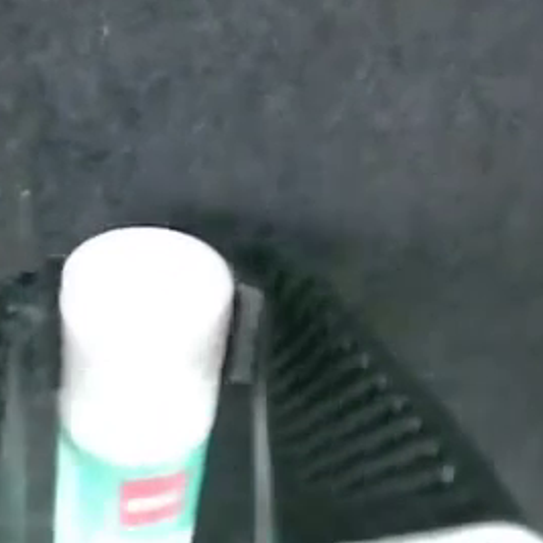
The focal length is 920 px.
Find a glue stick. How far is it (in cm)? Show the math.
Location: (145, 289)
Edges: (58, 442), (205, 447)
Apparent size = sqrt((205 - 58)^2 + (447 - 442)^2) = 147 px
Physical size ≈ 2.0 cm
Distance = focal length * physical size / apparent size = 920 * 2.0 / 147 = 12.5 cm
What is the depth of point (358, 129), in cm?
13.1
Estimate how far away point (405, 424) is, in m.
0.10
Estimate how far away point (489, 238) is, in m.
0.14
